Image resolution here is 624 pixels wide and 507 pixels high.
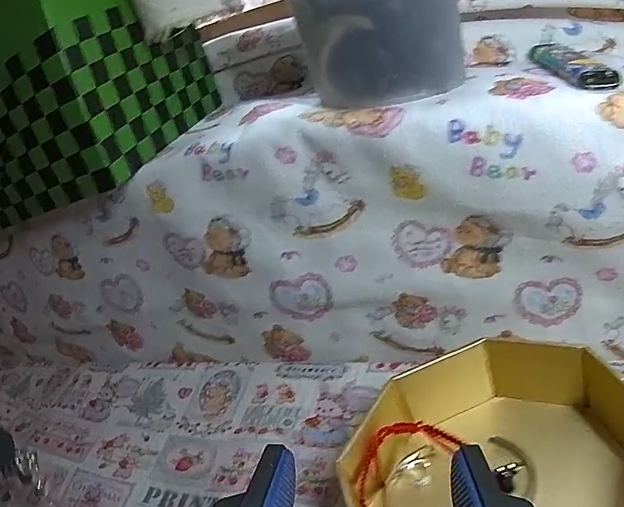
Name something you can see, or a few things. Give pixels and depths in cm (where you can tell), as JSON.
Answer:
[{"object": "red cord bracelet", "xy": [369, 464]}, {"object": "printed cloth", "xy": [189, 495], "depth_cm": 22.1}, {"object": "lidded plastic tub", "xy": [374, 0], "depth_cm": 18.5}, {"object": "small silvery chain", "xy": [28, 471]}]

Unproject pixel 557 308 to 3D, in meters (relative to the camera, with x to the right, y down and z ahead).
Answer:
(0.126, 0.025, 0.220)

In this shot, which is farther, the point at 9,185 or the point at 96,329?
the point at 96,329

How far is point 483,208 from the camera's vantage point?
20.0 centimetres

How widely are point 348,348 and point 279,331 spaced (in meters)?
0.043

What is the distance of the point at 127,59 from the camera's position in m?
0.236

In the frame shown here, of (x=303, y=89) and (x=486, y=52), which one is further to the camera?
(x=303, y=89)

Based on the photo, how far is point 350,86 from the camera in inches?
8.41

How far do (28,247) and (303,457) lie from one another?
0.248 meters

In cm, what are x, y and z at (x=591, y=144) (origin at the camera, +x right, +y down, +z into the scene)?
(11.1, -4.9, 16.6)

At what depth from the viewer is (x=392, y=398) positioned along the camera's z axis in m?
0.203

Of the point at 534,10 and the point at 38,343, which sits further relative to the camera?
the point at 38,343

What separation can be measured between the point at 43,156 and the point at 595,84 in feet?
0.901

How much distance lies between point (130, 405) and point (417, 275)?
0.689 ft

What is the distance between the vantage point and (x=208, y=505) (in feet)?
0.693

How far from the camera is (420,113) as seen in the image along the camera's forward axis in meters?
0.193

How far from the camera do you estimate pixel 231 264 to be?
26.0cm

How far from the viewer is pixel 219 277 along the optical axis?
0.269 metres
